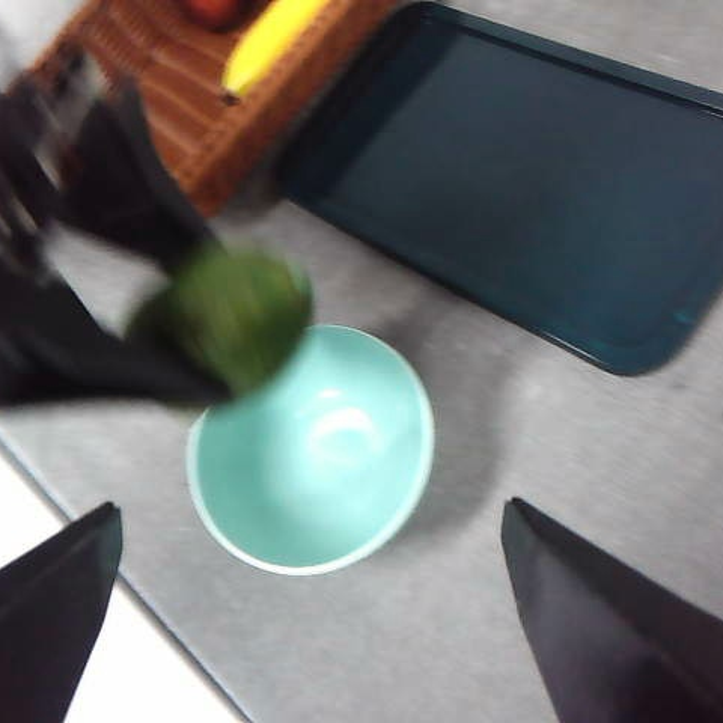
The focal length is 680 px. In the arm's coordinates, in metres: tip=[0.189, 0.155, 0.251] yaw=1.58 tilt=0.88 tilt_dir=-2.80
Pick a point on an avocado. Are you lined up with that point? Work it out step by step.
Avocado: at (228, 315)
Spot straight below the gripper: (487, 624)
Error right in the picture ≈ -0.050 m
Error up in the picture ≈ 0.080 m
Picture right, in the arm's axes = (cos(yaw), sin(yaw)) = (cos(1.58), sin(1.58)) = (-0.009, 1.000)
Picture up, in the arm's axes = (-sin(yaw), cos(yaw)) = (-1.000, -0.009)
Move = error right × picture right + error up × picture up = -0.050 × (-0.009, 1.000) + 0.080 × (-1.000, -0.009) = (-0.080, -0.051) m
Goal = tip + move = (0.189, 0.155) + (-0.080, -0.051) = (0.109, 0.104) m
Distance to move = √((-0.080)² + (-0.051)²) = 0.095 m
Lined up (within 0.02 m)? 0.095 ≥ 0.02, so no
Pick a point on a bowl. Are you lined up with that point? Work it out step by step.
Bowl: at (315, 454)
Spot straight below the gripper: (487, 624)
Error right in the picture ≈ -0.082 m
Error up in the picture ≈ 0.088 m
Picture right, in the arm's axes = (cos(yaw), sin(yaw)) = (cos(1.58), sin(1.58)) = (-0.009, 1.000)
Picture up, in the arm's axes = (-sin(yaw), cos(yaw)) = (-1.000, -0.009)
Move = error right × picture right + error up × picture up = -0.082 × (-0.009, 1.000) + 0.088 × (-1.000, -0.009) = (-0.087, -0.083) m
Goal = tip + move = (0.189, 0.155) + (-0.087, -0.083) = (0.102, 0.072) m
Distance to move = √((-0.087)² + (-0.083)²) = 0.120 m
Lined up (within 0.02 m)? 0.120 ≥ 0.02, so no
